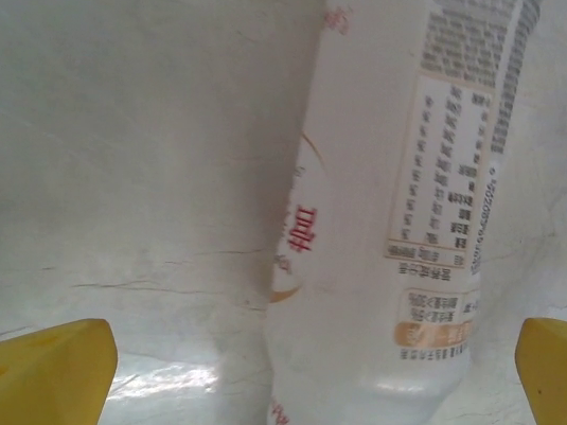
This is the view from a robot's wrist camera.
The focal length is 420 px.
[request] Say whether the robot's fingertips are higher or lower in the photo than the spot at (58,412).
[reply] The robot's fingertips are higher in the photo.
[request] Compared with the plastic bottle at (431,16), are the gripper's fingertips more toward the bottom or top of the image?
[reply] The gripper's fingertips are closer to the bottom edge than the plastic bottle at (431,16).
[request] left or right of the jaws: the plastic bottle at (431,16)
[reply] Hmm, right.
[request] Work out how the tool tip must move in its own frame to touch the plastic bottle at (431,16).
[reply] You'd move 0.028 meters to the right, 0.065 meters up and 0.039 meters forward.
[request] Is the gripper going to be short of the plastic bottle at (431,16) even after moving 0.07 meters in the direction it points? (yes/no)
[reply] no
